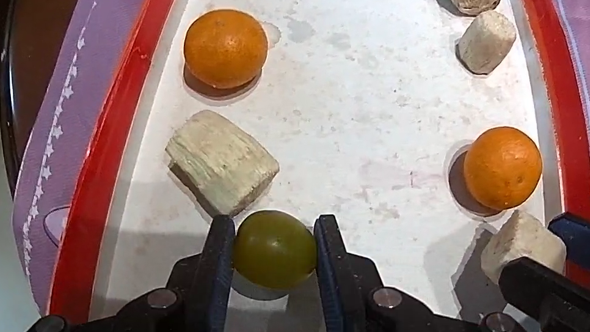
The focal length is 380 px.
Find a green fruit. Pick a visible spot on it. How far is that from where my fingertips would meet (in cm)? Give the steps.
Where the fingertips would meet: at (274, 225), depth ~ 13.1 cm
Green fruit: at (275, 253), depth ~ 10.6 cm
Forward = object depth - fingertip depth = 10.6 - 13.1 = -2.5 cm
Right of the fingertips ~ 0.0 cm
Down from the fingertips ~ 0.2 cm
Distance = sqrt(forward**2 + right**2 + down**2) = sqrt((-2.5)**2 + 0.0**2 + 0.2**2) = 2.5 cm
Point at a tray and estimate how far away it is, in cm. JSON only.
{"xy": [366, 107], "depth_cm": 16.2}
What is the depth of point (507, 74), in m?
0.17
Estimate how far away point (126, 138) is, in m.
0.14
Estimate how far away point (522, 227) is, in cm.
11.2
